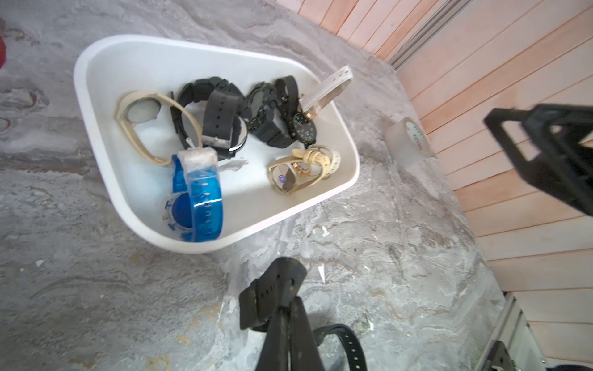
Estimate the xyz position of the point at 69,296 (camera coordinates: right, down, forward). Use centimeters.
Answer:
(-14.6, 6.5, 13.6)

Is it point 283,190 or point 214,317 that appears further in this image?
point 283,190

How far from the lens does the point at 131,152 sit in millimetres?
178

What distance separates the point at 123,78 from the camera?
155mm

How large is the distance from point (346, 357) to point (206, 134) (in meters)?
0.251

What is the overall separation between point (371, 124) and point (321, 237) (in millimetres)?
296

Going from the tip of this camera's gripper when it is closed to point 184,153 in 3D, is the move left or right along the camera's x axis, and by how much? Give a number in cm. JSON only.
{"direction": "left", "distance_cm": 7.0}

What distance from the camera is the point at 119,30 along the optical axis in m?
0.218

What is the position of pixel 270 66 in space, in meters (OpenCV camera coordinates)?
(-0.024, -0.129, 0.234)

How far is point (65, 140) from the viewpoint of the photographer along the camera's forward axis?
163mm

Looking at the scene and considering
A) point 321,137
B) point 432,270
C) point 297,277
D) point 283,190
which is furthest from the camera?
point 432,270

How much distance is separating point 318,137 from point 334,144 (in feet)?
0.082

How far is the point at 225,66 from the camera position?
0.671 feet

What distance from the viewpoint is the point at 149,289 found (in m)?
0.158

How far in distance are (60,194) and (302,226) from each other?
0.699ft

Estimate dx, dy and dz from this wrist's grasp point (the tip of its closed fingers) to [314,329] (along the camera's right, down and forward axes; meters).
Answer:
(0.025, 0.086, 0.122)

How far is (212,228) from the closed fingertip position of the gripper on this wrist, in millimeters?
74

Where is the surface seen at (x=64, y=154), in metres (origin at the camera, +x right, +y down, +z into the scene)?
(-0.175, -0.026, 0.160)

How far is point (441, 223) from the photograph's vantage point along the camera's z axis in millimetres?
461

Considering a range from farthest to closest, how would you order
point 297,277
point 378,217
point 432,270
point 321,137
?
1. point 432,270
2. point 378,217
3. point 321,137
4. point 297,277

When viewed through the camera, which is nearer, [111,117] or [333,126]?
[111,117]

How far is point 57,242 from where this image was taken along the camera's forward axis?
5.56 inches

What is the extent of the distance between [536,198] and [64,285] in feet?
2.687

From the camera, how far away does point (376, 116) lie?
474 millimetres

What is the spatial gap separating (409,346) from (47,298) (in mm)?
372

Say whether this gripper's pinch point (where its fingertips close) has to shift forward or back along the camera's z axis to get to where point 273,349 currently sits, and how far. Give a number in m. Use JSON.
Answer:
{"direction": "back", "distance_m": 0.030}

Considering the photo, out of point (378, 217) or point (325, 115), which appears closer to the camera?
point (325, 115)
